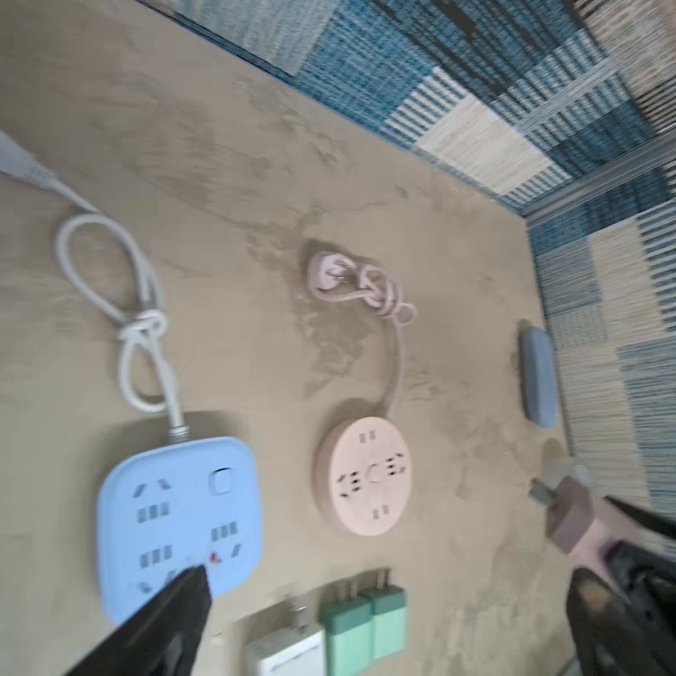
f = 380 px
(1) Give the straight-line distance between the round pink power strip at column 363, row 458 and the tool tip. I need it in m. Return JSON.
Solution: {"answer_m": 0.274}
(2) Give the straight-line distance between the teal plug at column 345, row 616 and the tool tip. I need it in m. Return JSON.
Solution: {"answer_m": 0.284}
